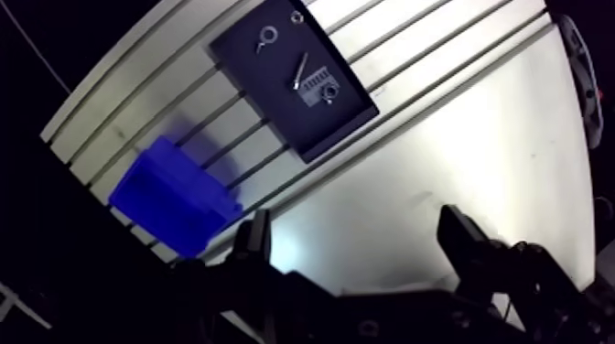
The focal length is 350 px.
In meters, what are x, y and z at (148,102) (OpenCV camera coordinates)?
(-0.206, -0.103, 0.461)

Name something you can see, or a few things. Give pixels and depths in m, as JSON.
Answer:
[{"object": "small nut", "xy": [297, 17], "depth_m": 0.420}, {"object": "ribbed block", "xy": [321, 90], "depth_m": 0.465}, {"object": "dark tray", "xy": [316, 129], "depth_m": 0.491}]

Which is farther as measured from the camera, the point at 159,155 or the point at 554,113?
the point at 554,113

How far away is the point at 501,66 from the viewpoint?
1.483 ft

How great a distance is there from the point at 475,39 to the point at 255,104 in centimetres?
33.9

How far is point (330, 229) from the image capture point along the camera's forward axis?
1.842ft

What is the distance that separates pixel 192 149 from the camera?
50.0 cm

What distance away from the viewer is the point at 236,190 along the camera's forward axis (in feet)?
1.75

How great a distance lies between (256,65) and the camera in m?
0.45

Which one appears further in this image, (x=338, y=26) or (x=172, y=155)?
(x=172, y=155)

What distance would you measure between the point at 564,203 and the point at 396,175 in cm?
42.0

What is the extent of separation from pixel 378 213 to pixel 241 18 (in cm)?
35.9

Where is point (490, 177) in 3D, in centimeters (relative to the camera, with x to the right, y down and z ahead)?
(33.9, 0.4, 53.7)

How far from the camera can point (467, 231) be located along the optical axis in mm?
136

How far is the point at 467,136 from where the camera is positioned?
0.50 meters

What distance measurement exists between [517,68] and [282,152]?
397 millimetres

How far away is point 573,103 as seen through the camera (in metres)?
0.48
